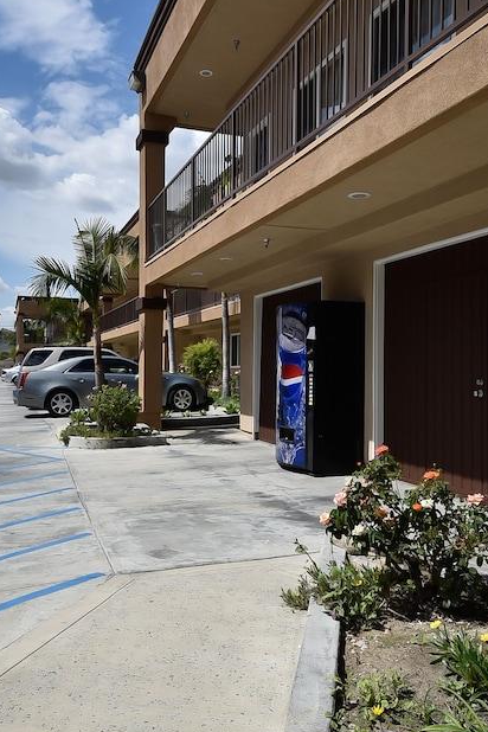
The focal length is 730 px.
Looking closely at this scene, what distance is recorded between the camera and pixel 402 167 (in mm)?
6782

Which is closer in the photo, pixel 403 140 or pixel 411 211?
pixel 403 140

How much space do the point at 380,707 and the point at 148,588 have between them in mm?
2478

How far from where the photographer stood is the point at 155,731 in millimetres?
3135

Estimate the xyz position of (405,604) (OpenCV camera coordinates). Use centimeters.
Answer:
(98, 144, 433)

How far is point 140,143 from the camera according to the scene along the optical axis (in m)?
16.0

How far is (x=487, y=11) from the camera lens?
5.01m

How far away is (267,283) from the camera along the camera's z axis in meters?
14.8

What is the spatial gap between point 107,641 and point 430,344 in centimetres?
619

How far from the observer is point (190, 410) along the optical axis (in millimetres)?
21740

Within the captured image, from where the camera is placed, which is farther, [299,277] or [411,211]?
[299,277]

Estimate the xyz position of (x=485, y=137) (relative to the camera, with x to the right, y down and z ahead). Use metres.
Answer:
(1.95, -1.83, 5.99)

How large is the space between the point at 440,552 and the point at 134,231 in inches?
1403

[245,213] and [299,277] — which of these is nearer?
[245,213]

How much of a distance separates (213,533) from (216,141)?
6.85 meters

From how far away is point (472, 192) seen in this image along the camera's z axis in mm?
7330

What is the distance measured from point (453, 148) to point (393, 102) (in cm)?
68

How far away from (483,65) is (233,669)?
405cm

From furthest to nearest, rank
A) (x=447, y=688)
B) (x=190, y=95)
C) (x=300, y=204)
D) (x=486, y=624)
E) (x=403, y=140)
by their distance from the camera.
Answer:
(x=190, y=95), (x=300, y=204), (x=403, y=140), (x=486, y=624), (x=447, y=688)

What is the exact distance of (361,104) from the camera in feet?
22.9

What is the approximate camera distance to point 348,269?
11.2 metres

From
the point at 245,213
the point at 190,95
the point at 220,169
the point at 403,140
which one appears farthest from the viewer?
the point at 190,95

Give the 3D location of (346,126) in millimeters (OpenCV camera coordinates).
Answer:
(942, -2192, 6832)
